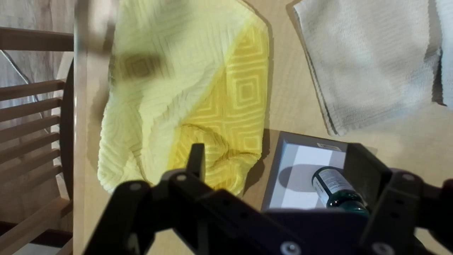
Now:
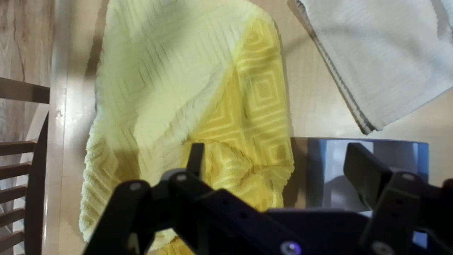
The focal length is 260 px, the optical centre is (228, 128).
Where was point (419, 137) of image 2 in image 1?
[374, 143]
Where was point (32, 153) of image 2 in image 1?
[62, 91]
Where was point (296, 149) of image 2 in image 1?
[266, 141]
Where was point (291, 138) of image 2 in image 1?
[265, 130]
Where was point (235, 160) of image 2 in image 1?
[212, 147]
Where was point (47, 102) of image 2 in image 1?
[72, 50]
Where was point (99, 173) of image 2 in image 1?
[111, 144]
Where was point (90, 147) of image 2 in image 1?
[104, 124]
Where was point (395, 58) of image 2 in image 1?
[375, 75]
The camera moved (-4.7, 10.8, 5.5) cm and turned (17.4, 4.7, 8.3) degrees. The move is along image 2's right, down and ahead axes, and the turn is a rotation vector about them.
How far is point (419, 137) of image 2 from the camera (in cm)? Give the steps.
Same point in image 1: (374, 143)
Lens distortion: small
With the camera's turn undone = (374, 143) rotated by (-17.4, -4.7, -8.3) degrees = (360, 203)
Parallax in y = 203 - 137 = 66 px
Pixels from centre = 203 - 128 = 75 px
Depth = (focal length * move down - pixels from centre * move ahead) / parallax = (260 * 10.8 - 75 * 5.5) / 66 = (2808 - 412.5) / 66 = 2395.5 / 66 = 36.3 cm
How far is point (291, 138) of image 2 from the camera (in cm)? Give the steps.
Same point in image 1: (265, 130)
Lens distortion: small
With the camera's turn undone = (265, 130) rotated by (-17.4, -4.7, -8.3) degrees = (250, 207)
Parallax in y = 207 - 138 = 69 px
Pixels from centre = 207 - 128 = 79 px
Depth = (focal length * move down - pixels from centre * move ahead) / parallax = (260 * 10.8 - 79 * 5.5) / 69 = (2808 - 434.5) / 69 = 2373.5 / 69 = 34.4 cm
